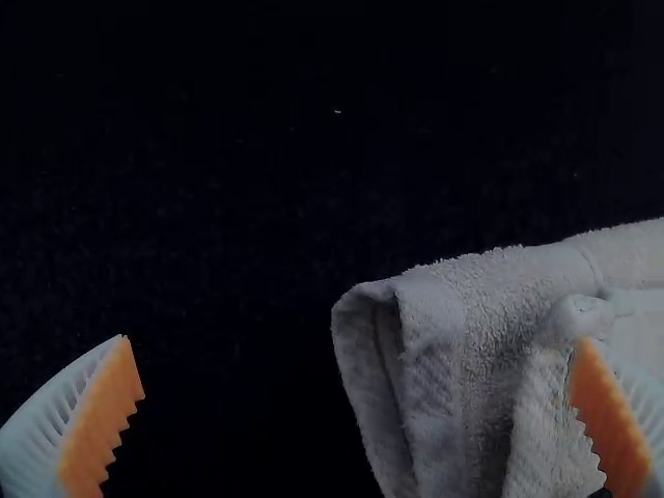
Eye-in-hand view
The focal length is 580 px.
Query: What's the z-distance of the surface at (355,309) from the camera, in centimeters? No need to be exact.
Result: 17 centimeters.
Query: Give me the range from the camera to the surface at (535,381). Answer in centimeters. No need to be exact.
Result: 14 centimeters.
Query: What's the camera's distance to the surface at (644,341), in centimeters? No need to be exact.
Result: 17 centimeters.
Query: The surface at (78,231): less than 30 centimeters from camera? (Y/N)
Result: Y.
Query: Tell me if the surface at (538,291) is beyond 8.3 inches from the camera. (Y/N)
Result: N.
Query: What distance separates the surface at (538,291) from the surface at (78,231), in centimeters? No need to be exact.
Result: 14 centimeters.
